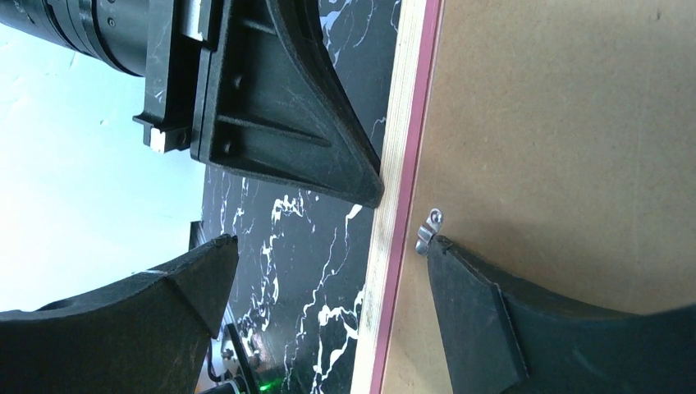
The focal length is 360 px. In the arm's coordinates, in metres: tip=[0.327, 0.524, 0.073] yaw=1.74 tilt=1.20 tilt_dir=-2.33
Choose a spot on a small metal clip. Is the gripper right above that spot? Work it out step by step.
Small metal clip: at (426, 229)
Where the gripper would land: (389, 237)
Offset right in the image ≈ 0.017 m
Offset up in the image ≈ 0.004 m
Image right, in the arm's axes = (cos(yaw), sin(yaw)) = (cos(1.74), sin(1.74)) = (-0.168, 0.986)
Image up, in the arm's axes = (-sin(yaw), cos(yaw)) = (-0.986, -0.168)
Move = offset right · image right + offset up · image up = 0.017 · (-0.168, 0.986) + 0.004 · (-0.986, -0.168) = (-0.007, 0.016) m
New position = tip + move = (0.327, 0.524) + (-0.007, 0.016) = (0.320, 0.540) m
Length of the move = √((-0.007)² + 0.016²) = 0.017 m
Lined up (within 0.02 m)? 0.017 < 0.02, so yes
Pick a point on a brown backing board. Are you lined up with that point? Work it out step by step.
Brown backing board: at (556, 164)
Where the gripper would land: (389, 237)
Offset right in the image ≈ 0.072 m
Offset up in the image ≈ 0.029 m
Image right, in the arm's axes = (cos(yaw), sin(yaw)) = (cos(1.74), sin(1.74)) = (-0.168, 0.986)
Image up, in the arm's axes = (-sin(yaw), cos(yaw)) = (-0.986, -0.168)
Move = offset right · image right + offset up · image up = 0.072 · (-0.168, 0.986) + 0.029 · (-0.986, -0.168) = (-0.041, 0.066) m
New position = tip + move = (0.327, 0.524) + (-0.041, 0.066) = (0.286, 0.590) m
Length of the move = √((-0.041)² + 0.066²) = 0.078 m
Lined up (within 0.02 m)? 0.078 ≥ 0.02, so no
